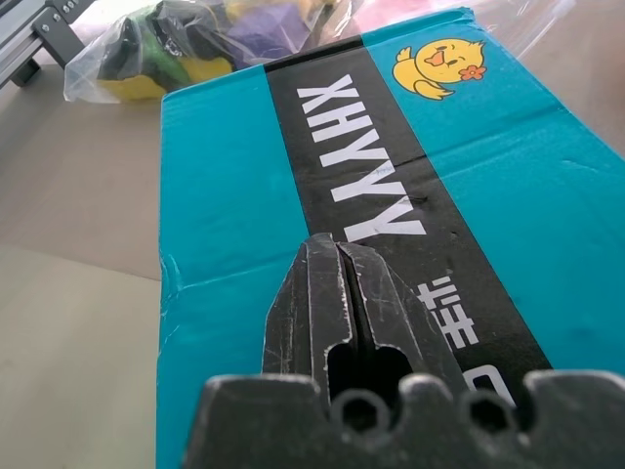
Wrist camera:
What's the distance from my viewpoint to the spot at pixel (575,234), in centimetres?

10.4 cm

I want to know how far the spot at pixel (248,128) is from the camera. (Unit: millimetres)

149 mm

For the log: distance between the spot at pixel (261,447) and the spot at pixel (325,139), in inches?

4.4 in

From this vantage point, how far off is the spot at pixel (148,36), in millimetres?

302 mm

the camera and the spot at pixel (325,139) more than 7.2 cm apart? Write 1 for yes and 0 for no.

1

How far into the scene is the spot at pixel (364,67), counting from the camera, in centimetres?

15.4 cm

